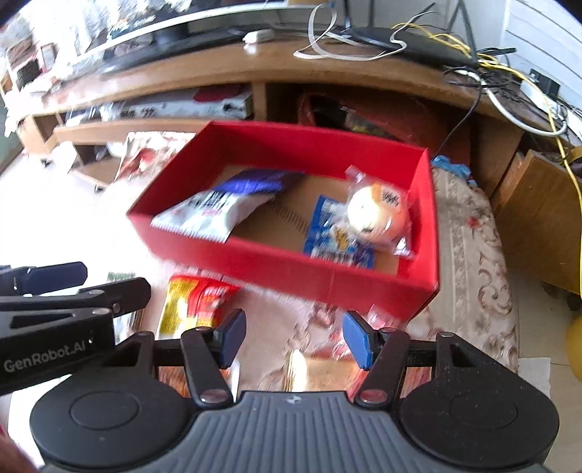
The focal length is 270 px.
Give the depth of the pale packet at (x=299, y=368) relative to the camera. Roughly is fine. Write numbers in words. Don't guess: give absent if it isn't shown.
twenty-one centimetres
